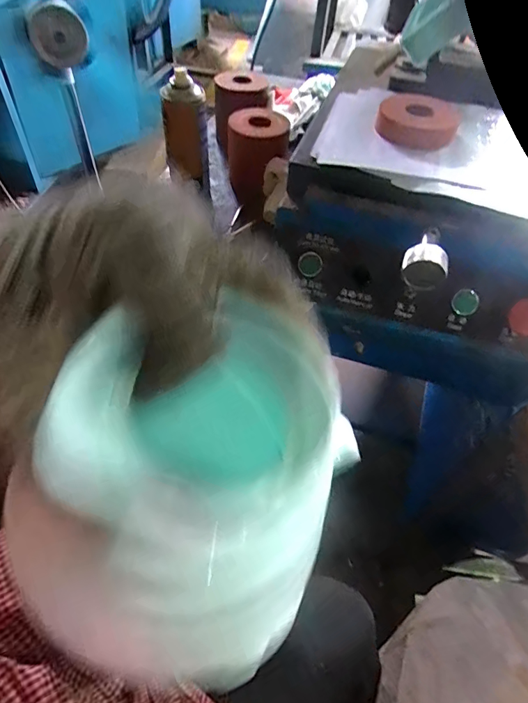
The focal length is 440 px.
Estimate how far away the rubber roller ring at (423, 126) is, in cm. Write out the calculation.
Edge pixels: (375, 122), (460, 122)
Real size ~ 10.6 cm
Size in pixels = 460 - 375 = 85 px
Distance = focal length * real size / size in pixels = 440 * 10.6 / 85 = 54.9 cm
